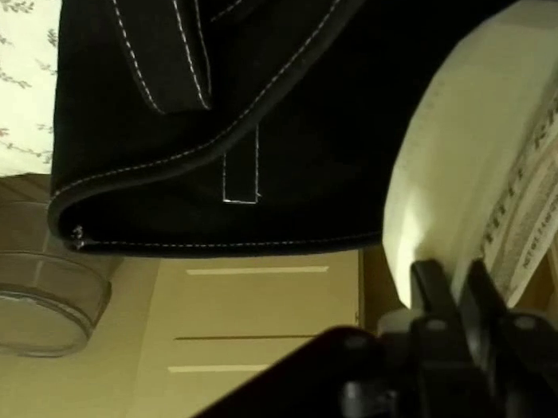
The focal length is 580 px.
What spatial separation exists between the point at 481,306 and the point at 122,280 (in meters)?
2.215

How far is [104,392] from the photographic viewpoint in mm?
2004

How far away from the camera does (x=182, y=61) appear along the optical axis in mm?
277

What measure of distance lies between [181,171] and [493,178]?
0.609ft

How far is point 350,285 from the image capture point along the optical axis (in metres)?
1.945

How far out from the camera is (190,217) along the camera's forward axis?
0.424 m

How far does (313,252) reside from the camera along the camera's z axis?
0.427m

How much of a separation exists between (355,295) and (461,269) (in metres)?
1.798

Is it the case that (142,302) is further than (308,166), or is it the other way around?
(142,302)

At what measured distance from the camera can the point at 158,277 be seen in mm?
2171

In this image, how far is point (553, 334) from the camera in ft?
0.388

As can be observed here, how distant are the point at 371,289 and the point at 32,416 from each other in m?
1.213

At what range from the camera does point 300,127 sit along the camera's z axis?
376 millimetres

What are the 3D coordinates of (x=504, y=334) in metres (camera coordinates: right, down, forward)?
(0.048, 0.027, 0.121)

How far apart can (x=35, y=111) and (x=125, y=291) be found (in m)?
1.572

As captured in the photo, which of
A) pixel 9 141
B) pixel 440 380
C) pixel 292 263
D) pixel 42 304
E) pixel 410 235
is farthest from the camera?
pixel 292 263

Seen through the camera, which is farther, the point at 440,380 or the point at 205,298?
the point at 205,298

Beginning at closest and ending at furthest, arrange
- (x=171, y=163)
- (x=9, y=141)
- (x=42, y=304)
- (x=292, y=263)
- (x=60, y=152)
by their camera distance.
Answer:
(x=171, y=163) < (x=60, y=152) < (x=9, y=141) < (x=42, y=304) < (x=292, y=263)

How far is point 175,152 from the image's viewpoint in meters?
0.307

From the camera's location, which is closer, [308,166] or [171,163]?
[171,163]

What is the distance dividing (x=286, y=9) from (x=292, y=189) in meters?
0.156

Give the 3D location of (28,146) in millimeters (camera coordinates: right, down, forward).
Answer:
(-311, -78, 778)

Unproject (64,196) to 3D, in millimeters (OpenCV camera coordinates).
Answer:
(-118, -7, 342)
